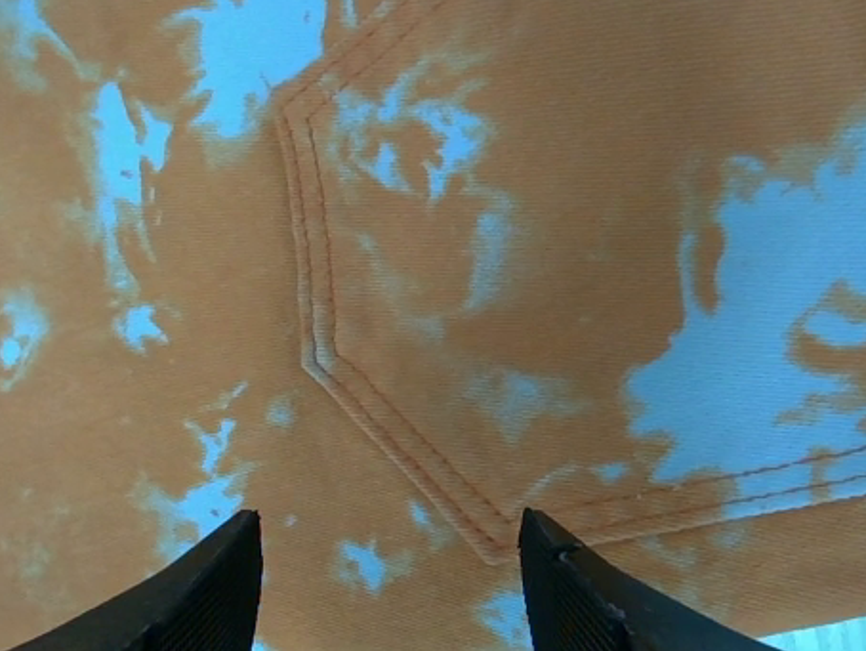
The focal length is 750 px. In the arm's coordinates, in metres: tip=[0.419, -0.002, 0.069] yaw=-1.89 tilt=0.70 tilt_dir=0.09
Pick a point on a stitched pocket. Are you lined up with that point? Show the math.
Stitched pocket: at (458, 254)
Going straight down, the gripper lands at: (448, 466)
Gap right in the picture ≈ 0.001 m
Gap up in the picture ≈ 0.054 m
Picture right, in the arm's axes = (cos(yaw), sin(yaw)) = (cos(-1.89), sin(-1.89)) = (-0.314, -0.949)
Picture up, in the arm's axes = (-sin(yaw), cos(yaw)) = (0.949, -0.314)
Move = gap right · picture right + gap up · picture up = 0.001 · (-0.314, -0.949) + 0.054 · (0.949, -0.314) = (0.051, -0.018) m
Goal = tip + move = (0.419, -0.002) + (0.051, -0.018) = (0.470, -0.020) m
Length of the move = √(0.051² + (-0.018)²) = 0.054 m
Lined up (within 0.02 m)? 0.054 ≥ 0.02, so no
